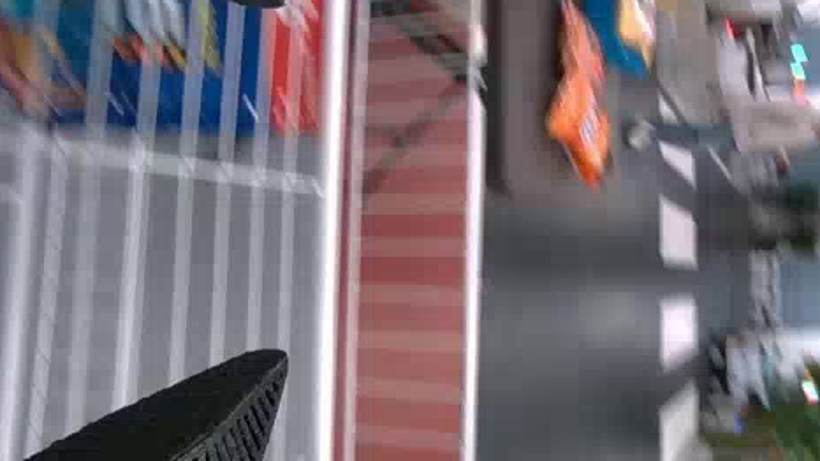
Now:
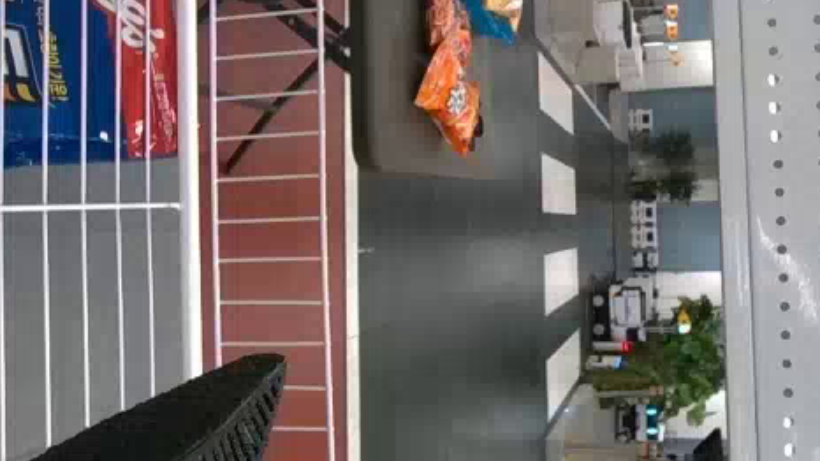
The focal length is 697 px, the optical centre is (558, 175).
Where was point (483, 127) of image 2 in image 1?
[611, 157]
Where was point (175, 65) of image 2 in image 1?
[321, 43]
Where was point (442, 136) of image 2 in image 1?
[570, 161]
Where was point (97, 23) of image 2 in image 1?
out of view
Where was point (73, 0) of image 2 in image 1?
out of view
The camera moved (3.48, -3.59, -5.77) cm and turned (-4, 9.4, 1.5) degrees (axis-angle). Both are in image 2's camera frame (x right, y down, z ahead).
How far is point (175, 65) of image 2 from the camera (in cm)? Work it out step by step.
In image 1: (321, 43)
Lens distortion: small
With the camera's turn undone = (321, 43) rotated by (4, -9.4, -1.5) degrees = (175, -12)
Shift in y = -12 − 65 = -77 px
Pixels from centre = -12 − 175 = -187 px
Depth = (focal length × move down − pixels from centre × move ahead) / shift = (697 × (-3.59) − (-187) × (-5.77)) / (-77) = (-2502.23 − 1078.99) / (-77) = -3581.22 / (-77) = 46.5 cm
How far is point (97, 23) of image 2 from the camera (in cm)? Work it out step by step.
In image 1: out of view, so can't triangulate
Depth by eye ≈ 41.1 cm
